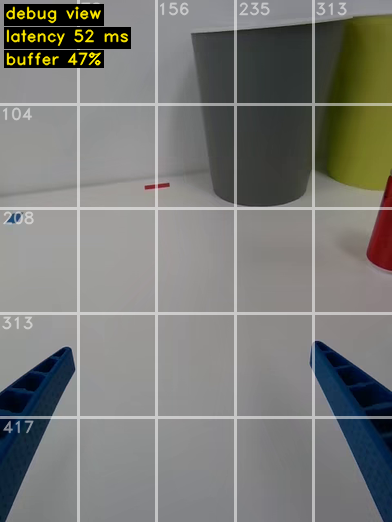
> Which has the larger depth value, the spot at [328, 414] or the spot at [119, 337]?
I think the spot at [119, 337].
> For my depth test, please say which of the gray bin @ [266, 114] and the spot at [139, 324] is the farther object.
That would be the gray bin @ [266, 114].
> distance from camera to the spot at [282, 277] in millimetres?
Maybe 352 millimeters.
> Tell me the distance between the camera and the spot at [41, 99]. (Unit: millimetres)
About 513 millimeters.
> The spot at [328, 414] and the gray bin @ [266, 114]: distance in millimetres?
345 millimeters
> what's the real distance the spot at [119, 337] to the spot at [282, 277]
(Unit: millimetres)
My estimate is 182 millimeters.
